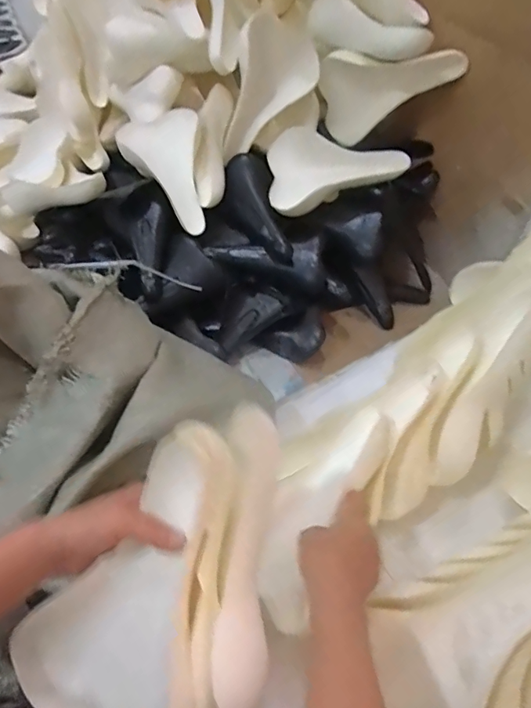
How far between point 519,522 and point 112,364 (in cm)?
52.7

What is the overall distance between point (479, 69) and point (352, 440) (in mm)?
715

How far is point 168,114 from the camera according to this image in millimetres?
951

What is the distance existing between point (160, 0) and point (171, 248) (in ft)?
1.655

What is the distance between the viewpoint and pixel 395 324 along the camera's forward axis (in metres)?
0.958

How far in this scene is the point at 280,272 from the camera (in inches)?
34.89

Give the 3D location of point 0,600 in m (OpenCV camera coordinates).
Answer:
(-0.202, 0.187, 0.343)

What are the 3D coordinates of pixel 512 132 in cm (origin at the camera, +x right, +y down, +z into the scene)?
(42.7, -38.3, 83.5)

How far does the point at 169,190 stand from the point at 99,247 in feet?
0.679

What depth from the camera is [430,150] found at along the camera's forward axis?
969 millimetres

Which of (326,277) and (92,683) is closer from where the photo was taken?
(92,683)

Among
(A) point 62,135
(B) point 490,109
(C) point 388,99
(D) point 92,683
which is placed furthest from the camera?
(A) point 62,135

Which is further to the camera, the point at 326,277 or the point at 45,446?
the point at 326,277

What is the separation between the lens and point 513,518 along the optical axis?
55.4 cm

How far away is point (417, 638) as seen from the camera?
18.18 inches

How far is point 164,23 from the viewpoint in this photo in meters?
0.967

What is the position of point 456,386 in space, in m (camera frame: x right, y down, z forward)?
(0.241, 0.041, 0.598)

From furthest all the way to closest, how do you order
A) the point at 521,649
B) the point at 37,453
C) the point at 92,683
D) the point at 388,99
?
the point at 388,99
the point at 37,453
the point at 521,649
the point at 92,683

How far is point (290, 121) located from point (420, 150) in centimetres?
27.3

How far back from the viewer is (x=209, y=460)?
1.221ft

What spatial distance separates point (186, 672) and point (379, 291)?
0.779 m

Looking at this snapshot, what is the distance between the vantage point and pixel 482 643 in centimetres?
43.3

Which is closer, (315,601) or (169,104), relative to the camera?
(315,601)
